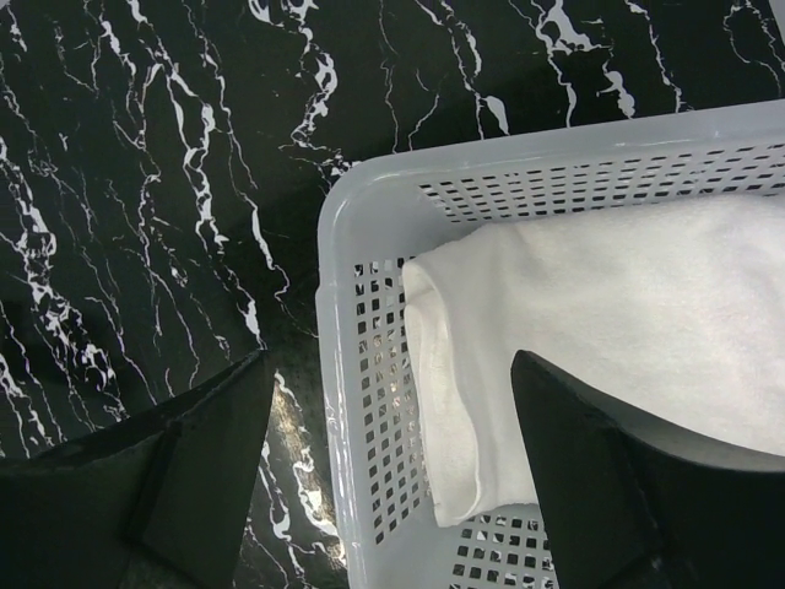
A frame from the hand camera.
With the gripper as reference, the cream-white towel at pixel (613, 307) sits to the right.
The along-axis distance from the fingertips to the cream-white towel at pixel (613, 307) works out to 9 centimeters.
